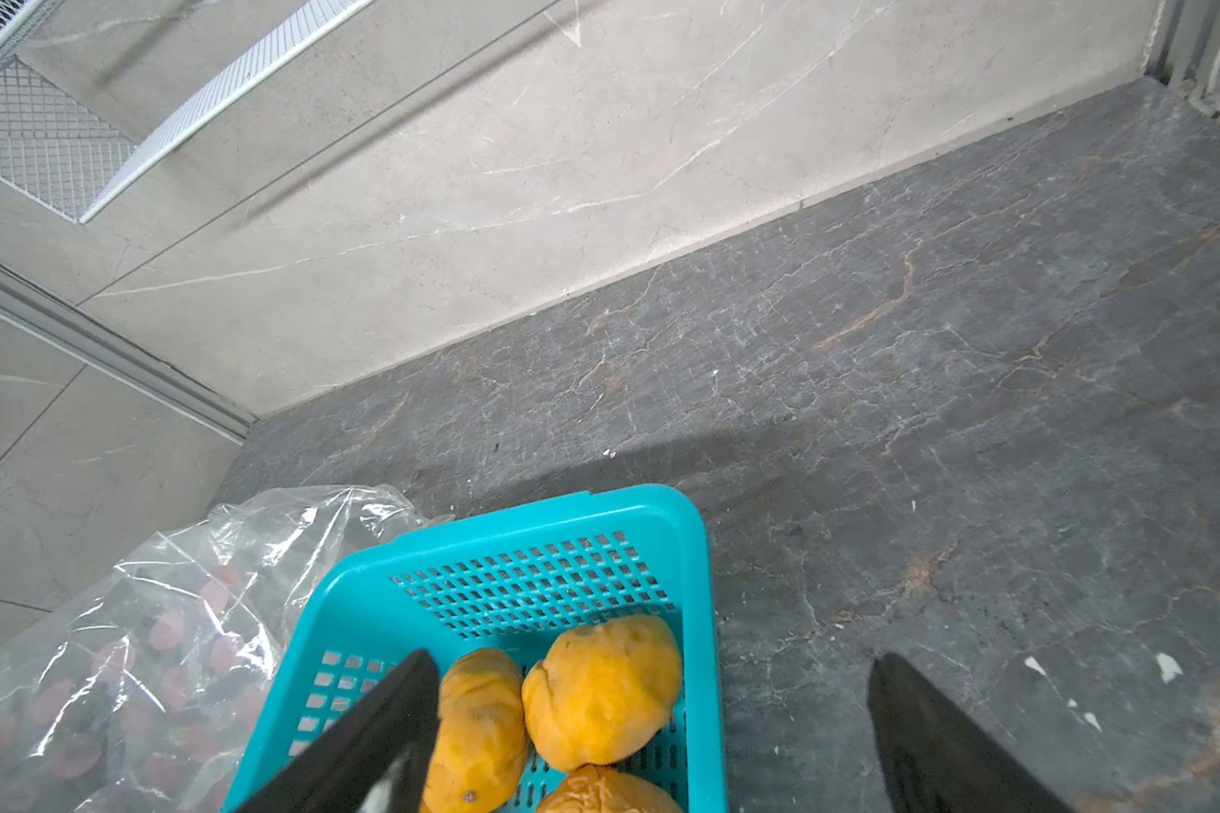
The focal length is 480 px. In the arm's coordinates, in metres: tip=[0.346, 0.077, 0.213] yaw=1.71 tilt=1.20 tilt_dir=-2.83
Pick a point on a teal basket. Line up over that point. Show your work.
Teal basket: pixel (506, 578)
Where the gripper would land: (826, 769)
Offset right in the image ≈ -0.157 m
Offset up in the image ≈ 0.086 m
Image right, in the arm's axes = (cos(yaw), sin(yaw)) = (cos(1.71), sin(1.71)) = (-0.139, 0.990)
Image up, in the arm's axes = (-sin(yaw), cos(yaw)) = (-0.990, -0.139)
Move = offset right * image right + offset up * image up = -0.157 * (-0.139, 0.990) + 0.086 * (-0.990, -0.139) = (-0.063, -0.167) m
New position = tip + move = (0.346, 0.077) + (-0.063, -0.167) = (0.283, -0.090) m
Length of the move = sqrt((-0.063)^2 + (-0.167)^2) = 0.178 m
Lined up to begin with (within 0.02 m)? 0.178 >= 0.02, so no
